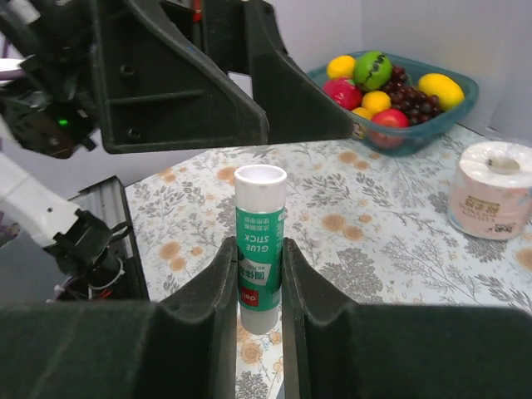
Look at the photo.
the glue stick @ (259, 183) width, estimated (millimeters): 17
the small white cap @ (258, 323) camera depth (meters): 0.140
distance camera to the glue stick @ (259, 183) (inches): 4.5
